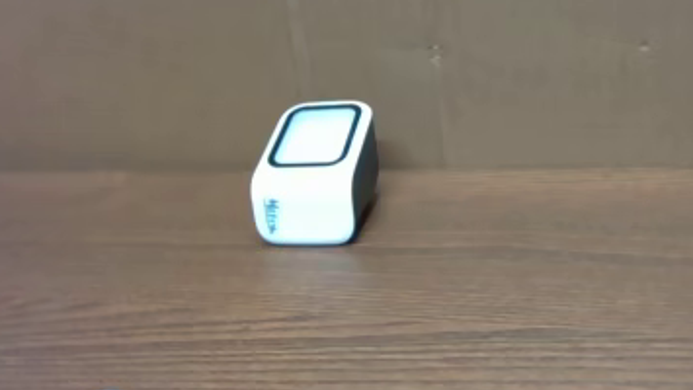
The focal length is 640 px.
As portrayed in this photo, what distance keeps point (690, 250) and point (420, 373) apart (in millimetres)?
226

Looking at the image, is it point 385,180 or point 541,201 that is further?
point 385,180

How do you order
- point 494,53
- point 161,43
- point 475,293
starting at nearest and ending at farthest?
point 475,293, point 494,53, point 161,43

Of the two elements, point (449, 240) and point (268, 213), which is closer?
point (449, 240)

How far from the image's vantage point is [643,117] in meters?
0.557

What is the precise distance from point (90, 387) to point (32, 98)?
518mm

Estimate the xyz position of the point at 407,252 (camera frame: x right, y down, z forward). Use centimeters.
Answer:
(5.0, 4.6, 50.6)

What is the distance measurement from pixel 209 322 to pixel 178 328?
22 millimetres

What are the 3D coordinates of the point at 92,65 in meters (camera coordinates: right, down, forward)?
(-0.286, -0.149, 0.772)

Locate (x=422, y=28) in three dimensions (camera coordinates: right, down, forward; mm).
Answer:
(74, -160, 603)

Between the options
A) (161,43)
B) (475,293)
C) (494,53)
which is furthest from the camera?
(161,43)

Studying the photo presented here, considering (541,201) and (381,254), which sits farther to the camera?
(541,201)

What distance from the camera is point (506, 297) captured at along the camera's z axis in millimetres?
426

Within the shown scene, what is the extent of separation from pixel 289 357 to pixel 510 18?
14.12 inches

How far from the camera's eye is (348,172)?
52.1cm

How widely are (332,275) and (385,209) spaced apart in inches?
4.37

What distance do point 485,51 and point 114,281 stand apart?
0.383 meters

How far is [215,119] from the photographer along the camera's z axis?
2.425 feet

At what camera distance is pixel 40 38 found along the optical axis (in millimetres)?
784

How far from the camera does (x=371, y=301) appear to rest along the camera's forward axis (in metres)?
0.454

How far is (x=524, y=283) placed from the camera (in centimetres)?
43.6

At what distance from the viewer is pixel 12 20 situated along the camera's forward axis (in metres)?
0.789

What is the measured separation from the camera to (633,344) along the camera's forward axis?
0.361 m
